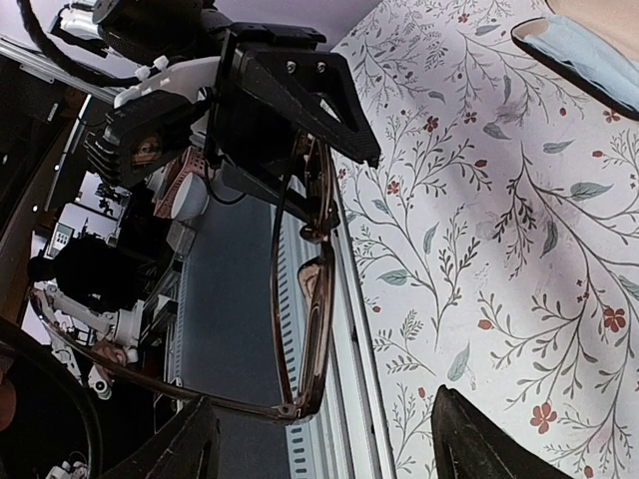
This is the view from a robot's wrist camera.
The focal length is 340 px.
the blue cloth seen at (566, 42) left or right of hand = right
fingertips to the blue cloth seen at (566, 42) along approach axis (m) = 0.190
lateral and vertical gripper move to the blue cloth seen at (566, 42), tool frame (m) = 0.206 right / 0.150 up
